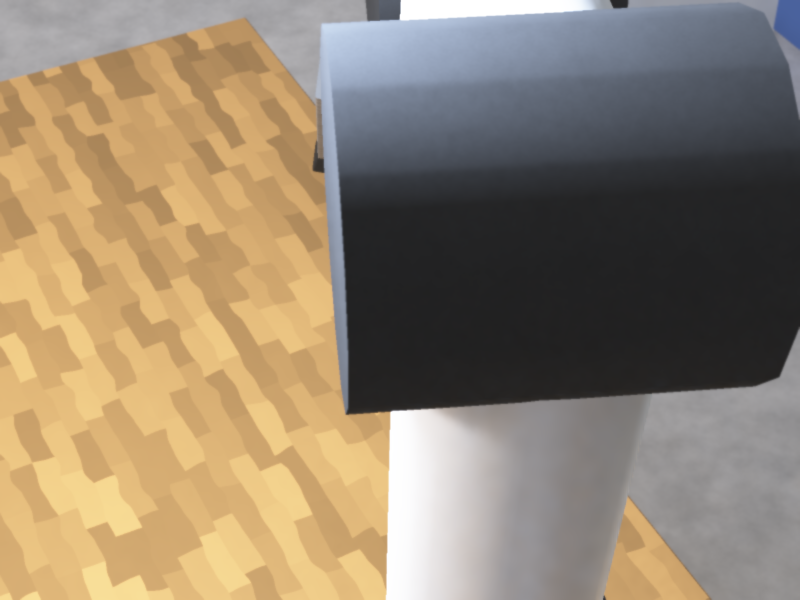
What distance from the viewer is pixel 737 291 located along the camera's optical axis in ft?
1.308

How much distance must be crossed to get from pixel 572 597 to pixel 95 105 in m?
0.847

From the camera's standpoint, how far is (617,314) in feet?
1.308

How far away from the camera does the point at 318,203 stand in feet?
3.948

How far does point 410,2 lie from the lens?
0.590 meters

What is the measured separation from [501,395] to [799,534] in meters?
1.750

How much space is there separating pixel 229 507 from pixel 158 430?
8.1 cm

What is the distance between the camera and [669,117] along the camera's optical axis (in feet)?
1.293

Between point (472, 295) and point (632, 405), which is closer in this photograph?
point (472, 295)

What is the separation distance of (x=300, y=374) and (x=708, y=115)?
697mm

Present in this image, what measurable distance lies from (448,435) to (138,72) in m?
0.916

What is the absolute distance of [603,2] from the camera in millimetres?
550

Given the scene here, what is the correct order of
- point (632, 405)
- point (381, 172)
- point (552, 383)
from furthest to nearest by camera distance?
point (632, 405) > point (552, 383) > point (381, 172)

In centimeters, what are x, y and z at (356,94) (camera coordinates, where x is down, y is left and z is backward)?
(-4.9, 1.0, -39.3)

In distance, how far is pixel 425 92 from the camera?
15.49 inches

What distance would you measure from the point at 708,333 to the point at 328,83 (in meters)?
0.113

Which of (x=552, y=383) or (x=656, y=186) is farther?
(x=552, y=383)

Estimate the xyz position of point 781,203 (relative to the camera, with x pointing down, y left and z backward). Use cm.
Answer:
(-2.3, -9.1, -39.3)

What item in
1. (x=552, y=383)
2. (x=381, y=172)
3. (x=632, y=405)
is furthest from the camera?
(x=632, y=405)

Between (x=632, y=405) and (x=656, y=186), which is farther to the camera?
(x=632, y=405)

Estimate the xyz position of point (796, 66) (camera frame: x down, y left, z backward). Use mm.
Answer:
(-407, -691, -2860)

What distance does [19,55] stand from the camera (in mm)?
2882

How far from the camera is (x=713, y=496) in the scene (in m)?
2.126
